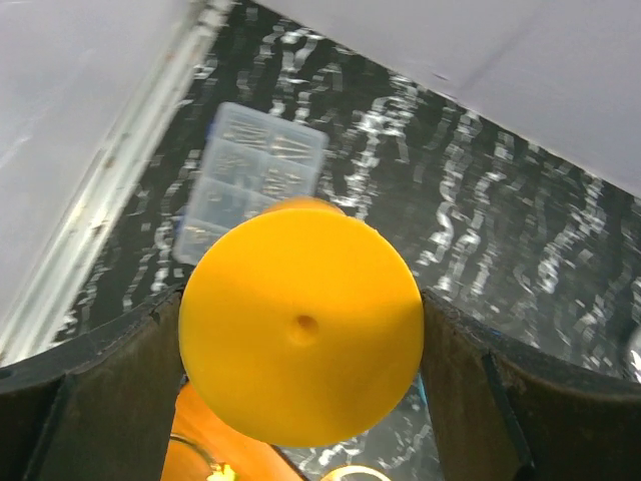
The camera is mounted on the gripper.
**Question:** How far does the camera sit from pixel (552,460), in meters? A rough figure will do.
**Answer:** About 0.07 m.

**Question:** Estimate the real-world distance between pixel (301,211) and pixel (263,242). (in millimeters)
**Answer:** About 14 mm.

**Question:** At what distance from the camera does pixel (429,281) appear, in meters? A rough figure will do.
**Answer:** About 0.59 m.

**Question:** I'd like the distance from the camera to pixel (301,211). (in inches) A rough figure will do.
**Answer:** About 5 in.

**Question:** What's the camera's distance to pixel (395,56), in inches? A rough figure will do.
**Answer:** About 24 in.

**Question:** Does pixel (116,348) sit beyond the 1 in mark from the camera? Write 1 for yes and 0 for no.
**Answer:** 1

